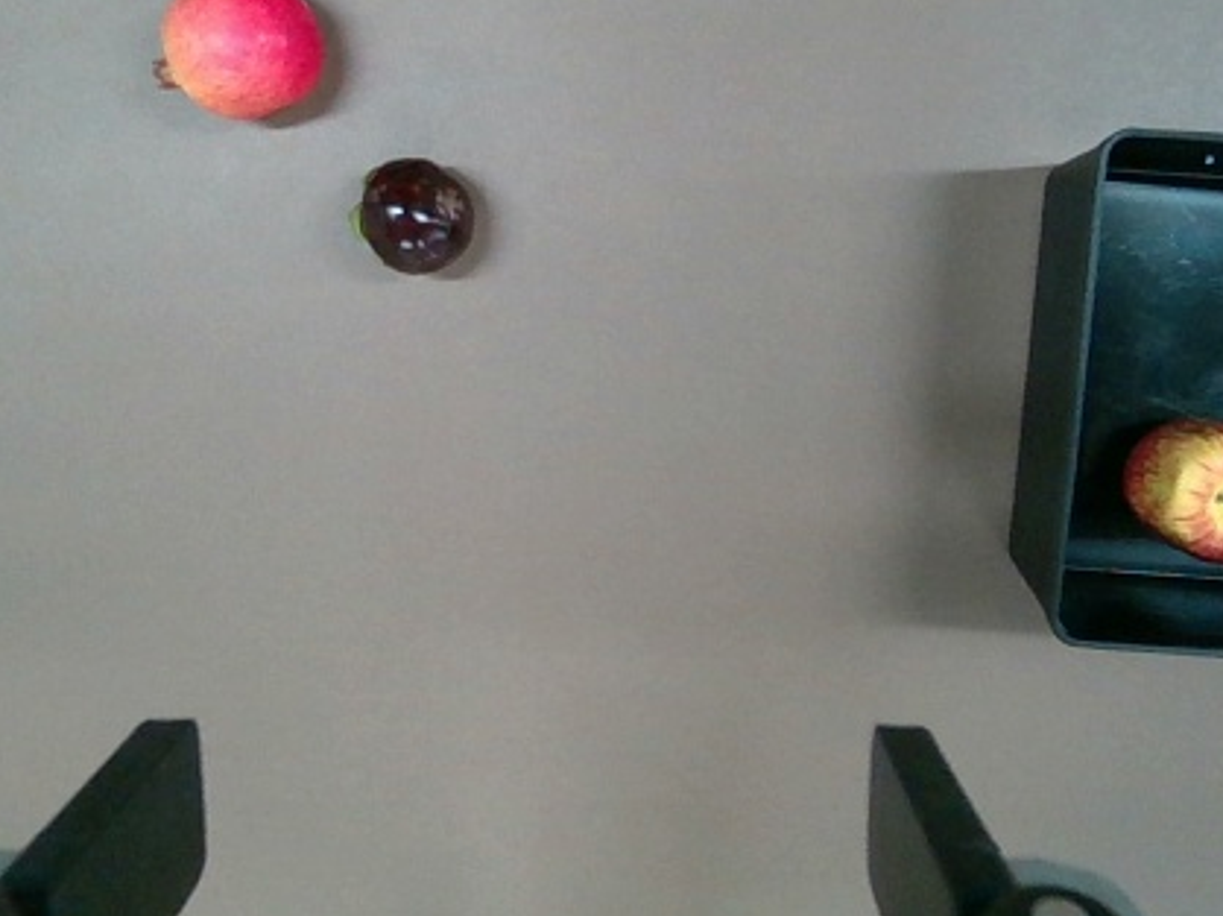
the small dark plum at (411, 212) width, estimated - 6.3 cm
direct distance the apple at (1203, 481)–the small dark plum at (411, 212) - 41.8 cm
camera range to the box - 61.3 cm
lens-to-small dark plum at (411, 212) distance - 57.8 cm
